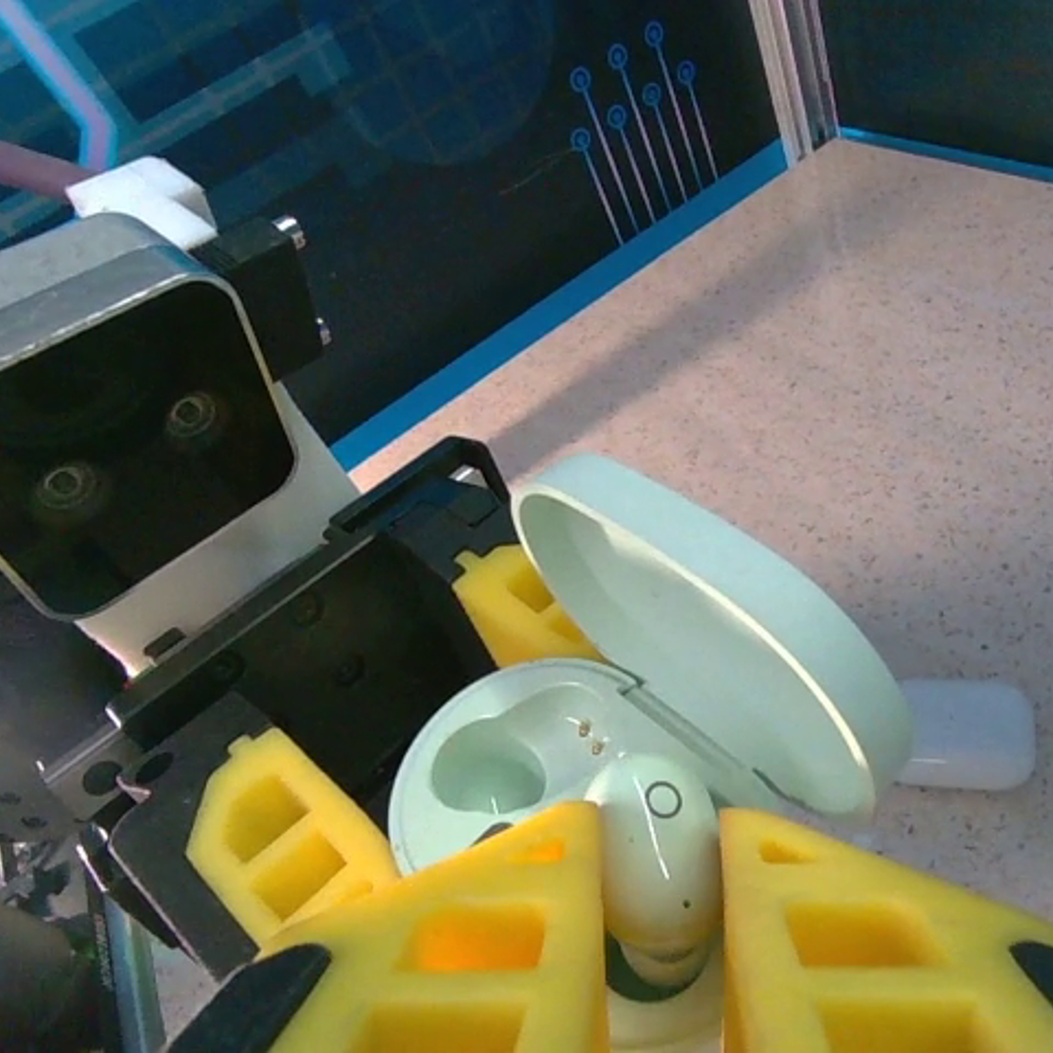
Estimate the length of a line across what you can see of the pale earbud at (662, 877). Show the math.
Actual size ~ 2.4 cm
Opposite edges: (644, 756), (678, 983)
Size in the image = sqrt((678 - 644)**2 + (983 - 756)**2) = 230 px
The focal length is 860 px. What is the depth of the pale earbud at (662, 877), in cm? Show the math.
Depth = focal length * actual size / size in the image = 860 * 2.4 / 230 = 9.0 cm
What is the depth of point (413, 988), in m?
0.06
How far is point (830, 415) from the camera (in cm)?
50.4
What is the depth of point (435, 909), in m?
0.07
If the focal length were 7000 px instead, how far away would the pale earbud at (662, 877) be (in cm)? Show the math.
Depth = focal length * actual size / size in the image = 7000 * 2.4 / 230 = 73.0 cm
